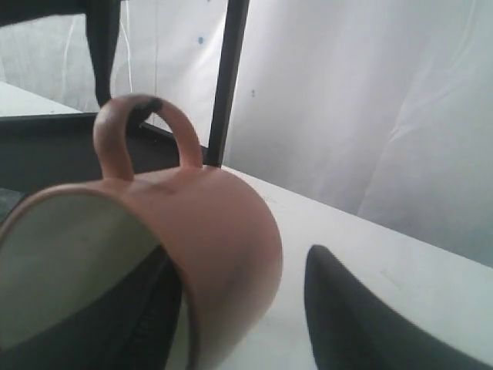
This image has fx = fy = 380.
the hook at pixel 148,103 left or right of hand - Left
the hook at pixel 148,103 up/down from approach axis (gripper frame) - Up 0.047 meters
